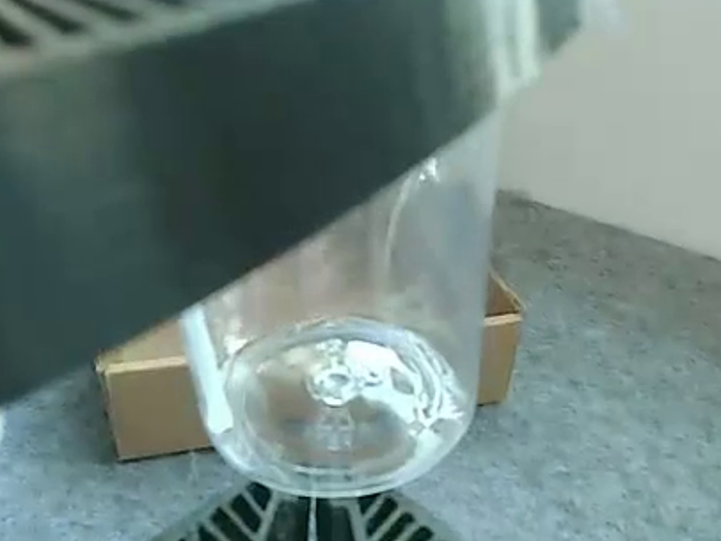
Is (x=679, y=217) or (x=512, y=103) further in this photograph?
(x=512, y=103)

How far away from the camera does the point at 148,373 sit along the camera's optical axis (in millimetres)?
259

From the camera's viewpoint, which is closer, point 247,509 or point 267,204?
point 267,204

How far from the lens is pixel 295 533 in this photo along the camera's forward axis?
113 millimetres

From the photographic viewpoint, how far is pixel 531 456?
0.29 metres

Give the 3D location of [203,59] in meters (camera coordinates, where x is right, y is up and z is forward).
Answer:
(-0.009, 0.012, 0.045)

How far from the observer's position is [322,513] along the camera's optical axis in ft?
0.37

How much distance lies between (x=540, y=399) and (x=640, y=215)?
178mm

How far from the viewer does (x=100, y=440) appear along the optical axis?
0.29 m

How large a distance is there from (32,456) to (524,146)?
0.32 metres

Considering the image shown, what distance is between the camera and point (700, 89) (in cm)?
40.9

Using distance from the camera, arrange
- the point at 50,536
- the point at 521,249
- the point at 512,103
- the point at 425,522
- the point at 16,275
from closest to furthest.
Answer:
the point at 16,275, the point at 425,522, the point at 50,536, the point at 521,249, the point at 512,103

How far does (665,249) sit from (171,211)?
1.413 feet

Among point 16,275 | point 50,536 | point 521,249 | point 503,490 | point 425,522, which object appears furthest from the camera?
point 521,249

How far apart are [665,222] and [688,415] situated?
6.31 inches

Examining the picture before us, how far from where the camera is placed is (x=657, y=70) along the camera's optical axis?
1.372 ft

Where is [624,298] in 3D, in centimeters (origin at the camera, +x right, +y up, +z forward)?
(12.9, -1.4, 39.0)

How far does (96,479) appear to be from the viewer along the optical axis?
27.1cm

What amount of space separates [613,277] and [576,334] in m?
0.06

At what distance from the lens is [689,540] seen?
0.848 feet

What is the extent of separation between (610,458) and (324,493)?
210 mm

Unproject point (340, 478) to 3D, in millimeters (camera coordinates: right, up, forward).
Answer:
(-3, -28, 108)

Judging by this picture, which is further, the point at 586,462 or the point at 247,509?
the point at 586,462
